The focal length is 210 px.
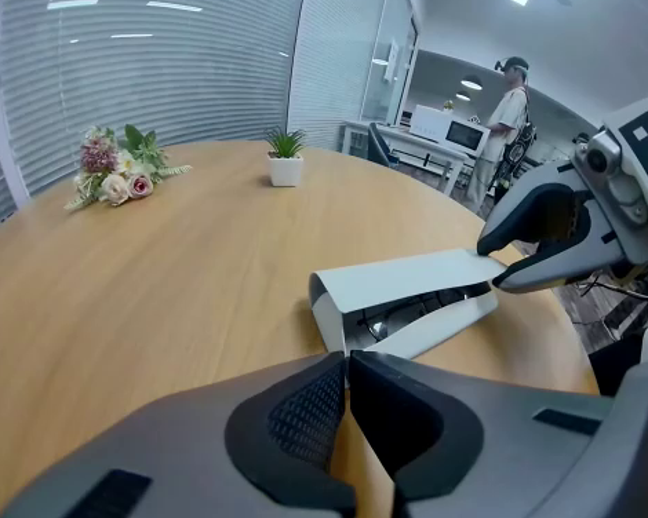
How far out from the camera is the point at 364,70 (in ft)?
4.578

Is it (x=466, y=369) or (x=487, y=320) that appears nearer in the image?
(x=466, y=369)

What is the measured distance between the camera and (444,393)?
5.7cm

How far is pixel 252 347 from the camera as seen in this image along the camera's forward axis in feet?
0.419

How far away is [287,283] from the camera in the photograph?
0.571 feet

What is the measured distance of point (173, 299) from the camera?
145mm

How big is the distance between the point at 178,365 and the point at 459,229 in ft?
1.258

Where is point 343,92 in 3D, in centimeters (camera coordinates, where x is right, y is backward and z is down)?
(12.7, -129.7, -124.1)

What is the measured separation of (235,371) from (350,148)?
1852mm

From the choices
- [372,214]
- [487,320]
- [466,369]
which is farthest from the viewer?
[372,214]

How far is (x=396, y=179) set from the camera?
17.63 inches

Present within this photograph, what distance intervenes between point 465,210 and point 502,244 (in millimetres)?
279

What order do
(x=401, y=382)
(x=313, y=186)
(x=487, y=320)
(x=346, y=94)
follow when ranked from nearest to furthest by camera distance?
1. (x=401, y=382)
2. (x=487, y=320)
3. (x=313, y=186)
4. (x=346, y=94)

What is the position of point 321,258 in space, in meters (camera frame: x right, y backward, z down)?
(-0.002, -0.203, -0.001)

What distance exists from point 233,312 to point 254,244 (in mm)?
81

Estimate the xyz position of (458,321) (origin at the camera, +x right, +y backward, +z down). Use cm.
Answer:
(10.8, -14.5, 5.2)

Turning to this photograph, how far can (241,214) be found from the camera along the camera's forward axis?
0.249 m

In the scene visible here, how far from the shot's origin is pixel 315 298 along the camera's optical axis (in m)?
0.144

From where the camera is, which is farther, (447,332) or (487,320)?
(487,320)

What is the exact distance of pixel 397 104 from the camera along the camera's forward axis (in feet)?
8.387

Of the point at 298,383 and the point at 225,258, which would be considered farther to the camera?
the point at 225,258

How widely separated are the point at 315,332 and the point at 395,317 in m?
0.060

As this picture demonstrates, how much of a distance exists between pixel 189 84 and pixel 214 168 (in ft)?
1.557
